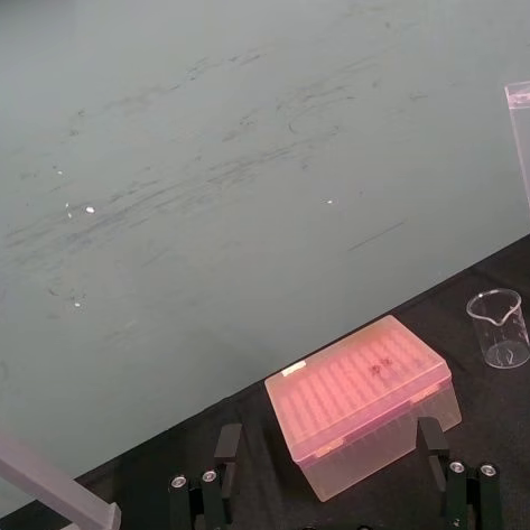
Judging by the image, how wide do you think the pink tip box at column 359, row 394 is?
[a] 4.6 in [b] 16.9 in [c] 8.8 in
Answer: a
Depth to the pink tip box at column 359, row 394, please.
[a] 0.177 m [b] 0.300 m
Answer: b
